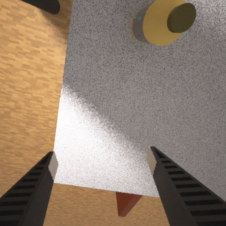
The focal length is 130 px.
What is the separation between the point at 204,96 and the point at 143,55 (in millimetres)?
230

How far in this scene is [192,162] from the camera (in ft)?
1.909

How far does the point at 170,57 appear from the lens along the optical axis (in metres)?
0.363

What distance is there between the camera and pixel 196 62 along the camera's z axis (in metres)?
0.377

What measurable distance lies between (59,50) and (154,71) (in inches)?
34.83

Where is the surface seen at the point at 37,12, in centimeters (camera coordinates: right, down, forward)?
(-50.3, -65.8, 88.2)

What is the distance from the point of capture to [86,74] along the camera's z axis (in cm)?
36.0

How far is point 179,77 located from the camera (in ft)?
1.287

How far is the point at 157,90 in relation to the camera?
15.91 inches

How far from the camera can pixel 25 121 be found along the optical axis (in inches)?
49.70

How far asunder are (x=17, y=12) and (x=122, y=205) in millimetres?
2070

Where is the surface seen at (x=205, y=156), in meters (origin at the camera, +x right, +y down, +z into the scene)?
(0.376, 0.177, 0.568)

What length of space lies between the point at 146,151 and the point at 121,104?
238 mm

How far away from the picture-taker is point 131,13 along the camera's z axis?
1.015 ft
